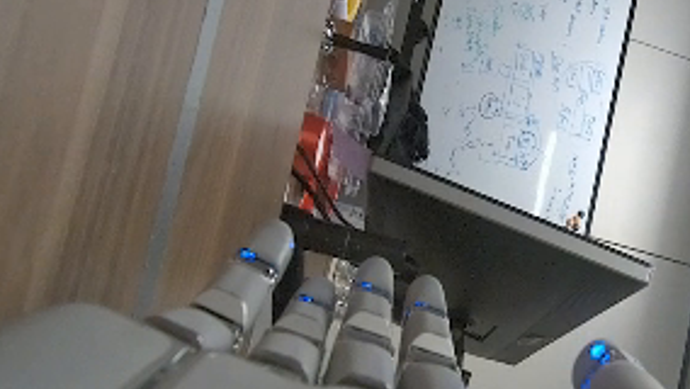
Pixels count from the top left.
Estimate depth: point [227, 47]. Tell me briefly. Point [227, 47] appears at a camera distance of 32.5 cm.
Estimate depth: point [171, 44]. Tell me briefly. Point [171, 44] appears at a camera distance of 26.3 cm.
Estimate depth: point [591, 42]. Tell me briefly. Point [591, 42] appears at a camera distance of 207.4 cm.
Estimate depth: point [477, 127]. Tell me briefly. Point [477, 127] appears at a camera distance of 205.9 cm.
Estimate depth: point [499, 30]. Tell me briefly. Point [499, 30] appears at a camera distance of 209.8 cm.
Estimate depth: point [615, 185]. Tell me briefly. Point [615, 185] appears at a camera distance of 222.4 cm.
